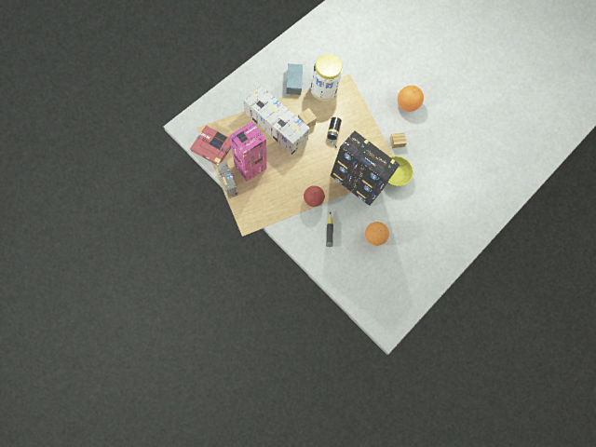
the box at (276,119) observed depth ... 4.3 feet
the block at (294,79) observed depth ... 4.6 feet
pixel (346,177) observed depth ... 4.2 feet
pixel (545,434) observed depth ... 5.9 feet
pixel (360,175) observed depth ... 4.0 feet
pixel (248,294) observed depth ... 6.2 feet
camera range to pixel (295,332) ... 6.1 feet
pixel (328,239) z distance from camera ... 4.2 feet
